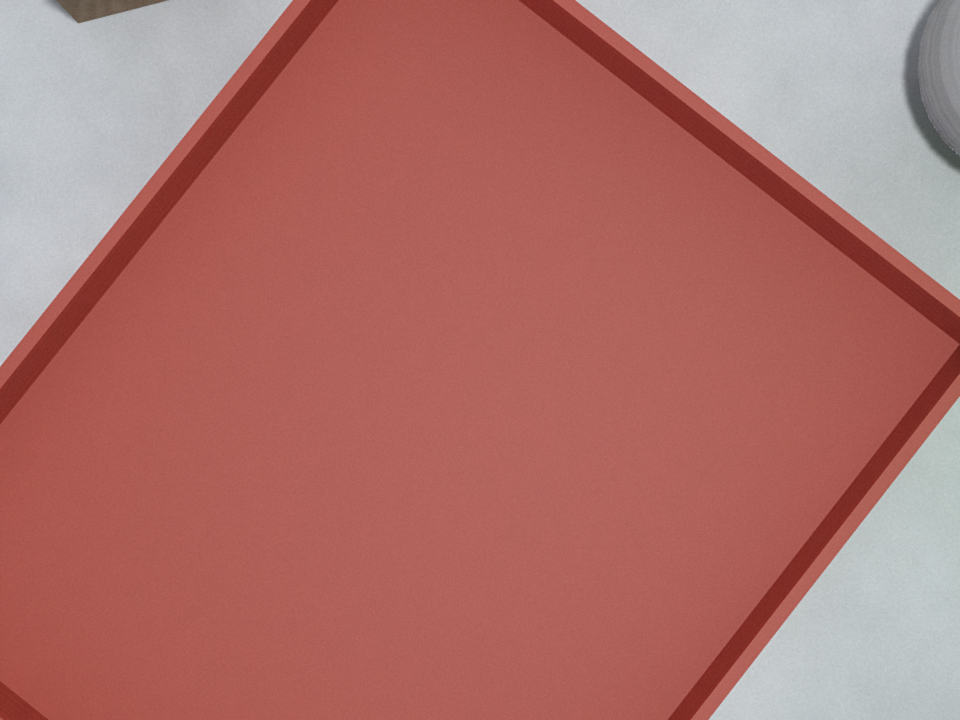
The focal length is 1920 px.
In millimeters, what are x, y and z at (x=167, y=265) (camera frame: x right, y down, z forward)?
(-79, -24, 489)

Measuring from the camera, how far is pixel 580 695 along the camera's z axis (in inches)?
19.05

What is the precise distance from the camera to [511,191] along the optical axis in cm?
48.9

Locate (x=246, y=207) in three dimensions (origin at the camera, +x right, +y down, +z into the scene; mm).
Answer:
(-59, -39, 489)

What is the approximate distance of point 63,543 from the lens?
1.593ft

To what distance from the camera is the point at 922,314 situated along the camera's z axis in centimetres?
48.7

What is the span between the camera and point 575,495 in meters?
0.486

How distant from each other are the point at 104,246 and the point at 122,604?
0.301 feet

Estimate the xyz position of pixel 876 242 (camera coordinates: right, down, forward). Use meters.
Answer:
(0.095, -0.028, 0.462)

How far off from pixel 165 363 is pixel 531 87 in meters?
0.117

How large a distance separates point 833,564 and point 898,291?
0.233 ft

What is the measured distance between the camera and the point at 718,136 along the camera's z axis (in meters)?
0.470

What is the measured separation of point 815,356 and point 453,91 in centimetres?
11.4

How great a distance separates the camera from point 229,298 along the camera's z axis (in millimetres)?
488

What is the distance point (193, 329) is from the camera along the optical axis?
0.488 m

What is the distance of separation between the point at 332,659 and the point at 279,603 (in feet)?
0.064

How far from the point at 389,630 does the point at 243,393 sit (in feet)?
0.231

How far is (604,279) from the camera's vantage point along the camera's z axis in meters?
0.488
